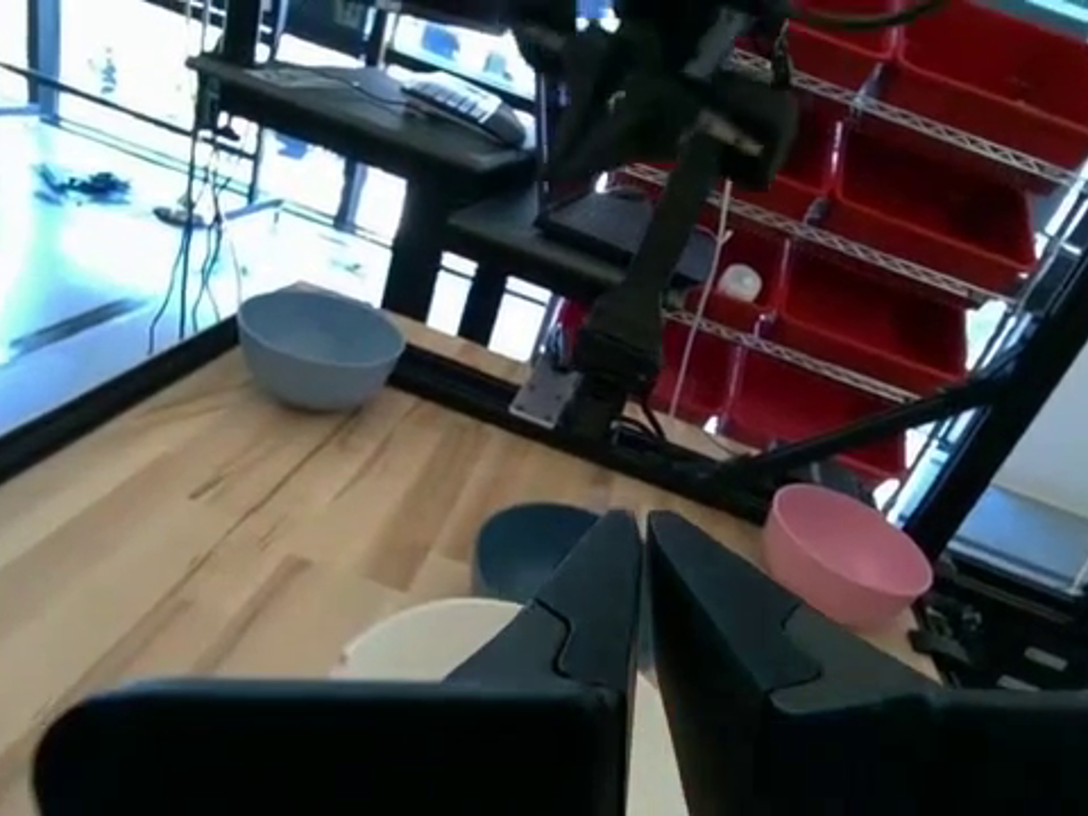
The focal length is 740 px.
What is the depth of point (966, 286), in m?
2.05
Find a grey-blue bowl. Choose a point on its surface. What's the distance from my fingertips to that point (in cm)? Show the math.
Where the fingertips would meet: at (627, 544), depth ≈ 11.0 cm
Grey-blue bowl: at (289, 320), depth ≈ 71.3 cm
Forward = object depth − fingertip depth = 71.3 − 11.0 = 60.3 cm
Right of the fingertips ≈ -27.4 cm
Down from the fingertips ≈ -11.2 cm
Total distance = √(forward² + right² + down²) = √(60.3² + (-27.4)² + (-11.2)²) = 67.2 cm
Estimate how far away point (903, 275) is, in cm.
206.3
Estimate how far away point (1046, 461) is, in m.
2.93
